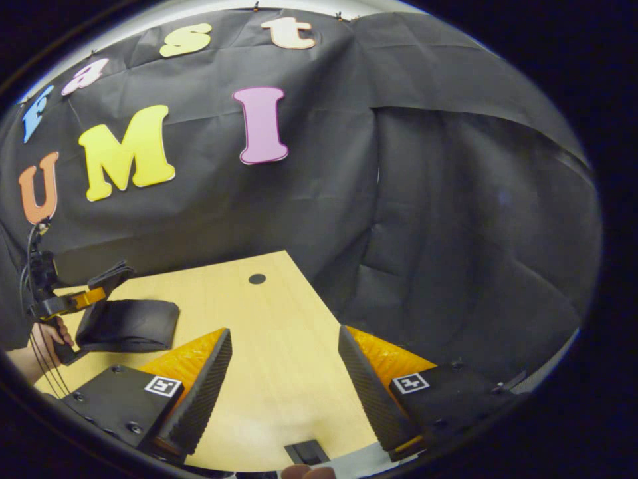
**Depth of the jeans at pixel (129, 325) from the viewer? Roughly is fine. Write numbers in words.**
three hundred thirty-nine millimetres

**What depth does the camera see the spot at (282, 178) at? Roughly is fine. Write numbers in words.**
seven hundred fifteen millimetres

**What distance separates the spot at (399, 121) from the camera? Roughly is fine. Write numbers in words.**
six hundred eighty-nine millimetres

**Under 200 millimetres from the camera, the spot at (408, 370)? True or false?**
true

**Checking: how far is the jeans at pixel (129, 325) from the spot at (408, 370)? Roughly is fine. Write numbers in words.**
six hundred twelve millimetres

**So how far away from us is the spot at (385, 158) in this picture? Roughly is fine. Write numbers in words.**
eight hundred seven millimetres

